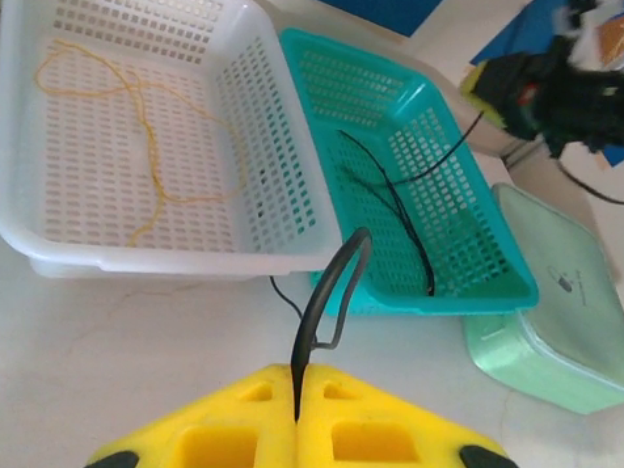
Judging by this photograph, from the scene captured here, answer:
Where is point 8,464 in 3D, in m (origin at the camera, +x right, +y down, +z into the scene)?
(-0.192, 0.146, 0.324)

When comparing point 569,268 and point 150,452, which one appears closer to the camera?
point 150,452

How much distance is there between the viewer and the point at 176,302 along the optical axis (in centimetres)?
44.5

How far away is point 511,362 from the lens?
0.59 m

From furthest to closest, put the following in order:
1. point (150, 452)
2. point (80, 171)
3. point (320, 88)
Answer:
point (320, 88) > point (80, 171) > point (150, 452)

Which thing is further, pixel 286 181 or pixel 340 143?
pixel 340 143

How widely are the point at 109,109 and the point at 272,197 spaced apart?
0.615 feet

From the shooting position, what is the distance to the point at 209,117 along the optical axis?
0.57 m

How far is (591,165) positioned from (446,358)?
0.52m

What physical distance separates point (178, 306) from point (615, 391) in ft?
1.65

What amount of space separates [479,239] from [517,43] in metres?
0.33

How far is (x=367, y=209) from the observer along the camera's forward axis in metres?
0.65

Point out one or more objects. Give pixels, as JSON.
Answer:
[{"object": "black cable", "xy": [323, 289]}]

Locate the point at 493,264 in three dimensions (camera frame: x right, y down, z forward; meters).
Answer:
(0.210, 0.034, 0.608)

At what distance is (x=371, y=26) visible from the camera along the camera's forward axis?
0.67m

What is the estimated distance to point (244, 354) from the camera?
456 millimetres

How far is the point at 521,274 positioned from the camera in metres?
0.58

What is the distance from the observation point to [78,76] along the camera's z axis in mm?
502
